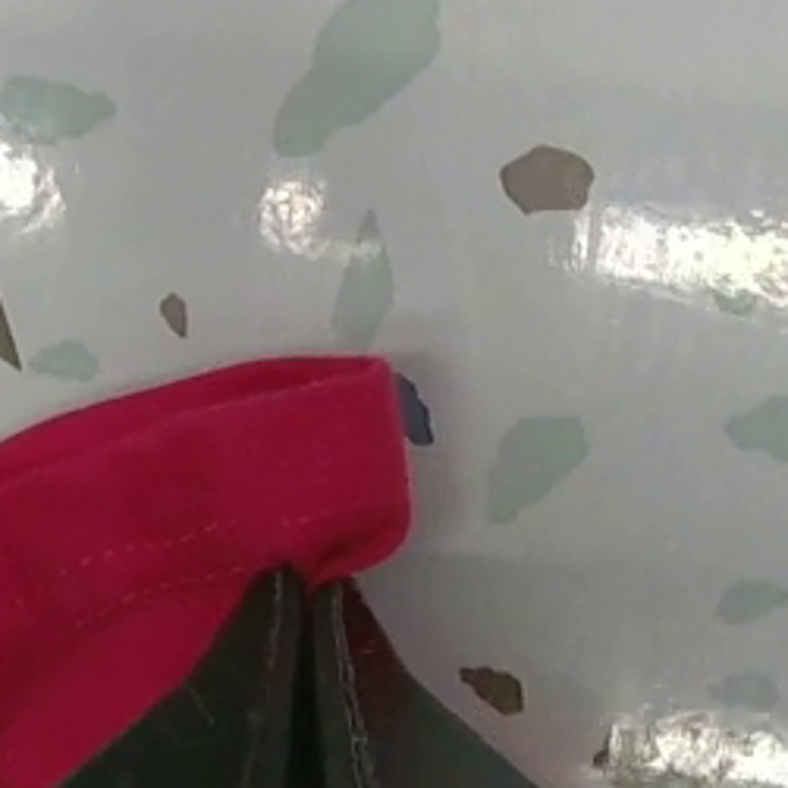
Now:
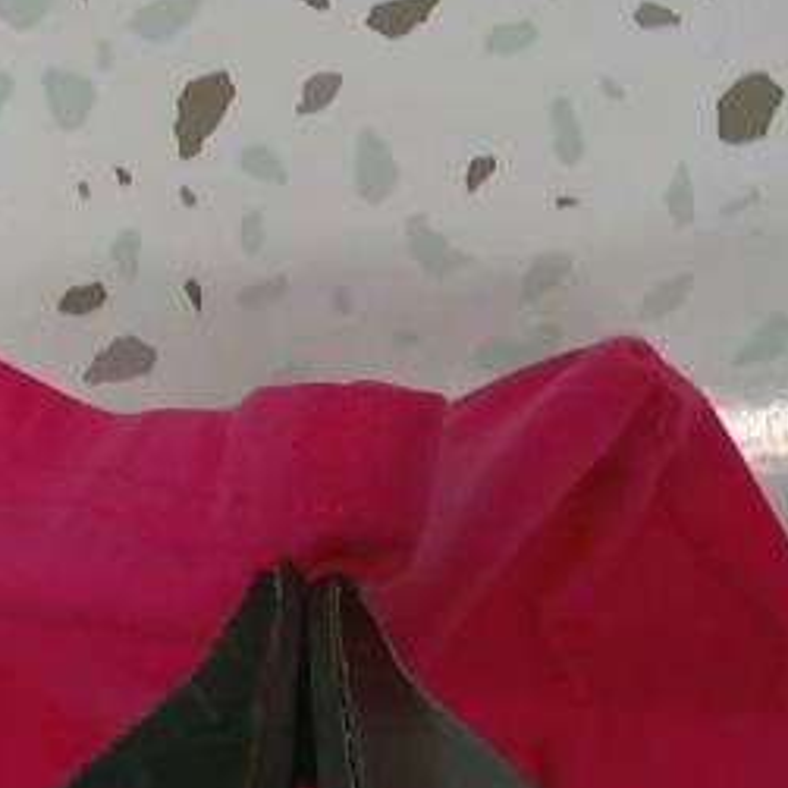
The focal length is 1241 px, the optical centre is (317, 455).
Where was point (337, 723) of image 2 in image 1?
on the gripper
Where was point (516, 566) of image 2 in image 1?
out of view
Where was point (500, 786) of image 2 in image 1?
on the gripper
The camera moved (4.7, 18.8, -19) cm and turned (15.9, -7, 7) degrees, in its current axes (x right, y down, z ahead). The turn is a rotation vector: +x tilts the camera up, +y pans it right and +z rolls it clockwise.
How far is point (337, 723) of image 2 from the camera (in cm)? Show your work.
In image 1: it moves with the camera, so can't triangulate
Depth by eye ≈ 9.7 cm
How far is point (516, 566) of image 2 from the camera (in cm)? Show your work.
In image 1: out of view, so can't triangulate
Depth by eye ≈ 28.8 cm
